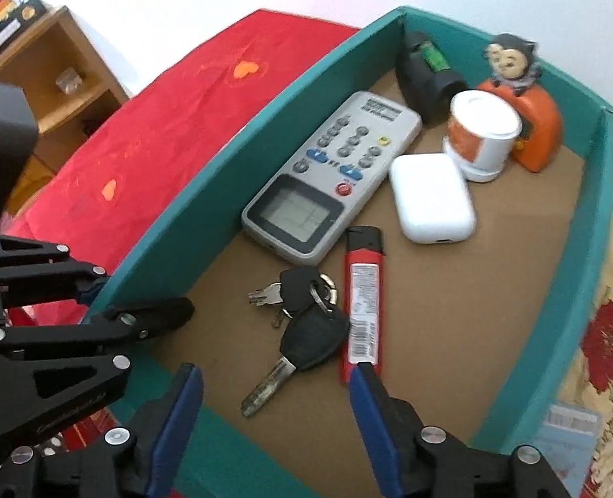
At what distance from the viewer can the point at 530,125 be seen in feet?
0.554

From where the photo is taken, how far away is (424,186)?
177mm

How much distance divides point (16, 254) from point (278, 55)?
273 mm

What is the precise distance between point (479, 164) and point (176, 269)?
0.181 meters

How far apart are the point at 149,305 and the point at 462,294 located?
0.160 metres

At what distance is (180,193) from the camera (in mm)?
159

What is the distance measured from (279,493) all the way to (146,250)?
12.7 centimetres

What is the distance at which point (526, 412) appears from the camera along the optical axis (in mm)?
95

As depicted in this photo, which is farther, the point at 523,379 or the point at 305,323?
the point at 305,323

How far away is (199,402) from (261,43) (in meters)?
0.333

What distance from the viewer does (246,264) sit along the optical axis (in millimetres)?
195

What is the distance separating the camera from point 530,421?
0.304 feet

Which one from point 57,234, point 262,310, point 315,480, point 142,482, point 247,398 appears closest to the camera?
point 142,482

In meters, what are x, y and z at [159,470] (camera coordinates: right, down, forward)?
(-0.033, 0.050, 0.061)

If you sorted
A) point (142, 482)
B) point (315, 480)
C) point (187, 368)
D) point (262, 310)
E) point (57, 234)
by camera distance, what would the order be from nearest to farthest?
point (142, 482) < point (187, 368) < point (315, 480) < point (262, 310) < point (57, 234)

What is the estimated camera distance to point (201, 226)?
0.564 feet

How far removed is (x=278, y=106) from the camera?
175 millimetres

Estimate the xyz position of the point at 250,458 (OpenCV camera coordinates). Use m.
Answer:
(-0.024, 0.096, 0.135)

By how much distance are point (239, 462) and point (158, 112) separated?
29.2 centimetres

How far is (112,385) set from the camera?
10.5cm

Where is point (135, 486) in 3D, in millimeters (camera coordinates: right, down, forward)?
(-37, 51, 54)

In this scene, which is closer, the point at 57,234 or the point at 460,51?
the point at 460,51

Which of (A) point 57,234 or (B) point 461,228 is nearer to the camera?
(B) point 461,228
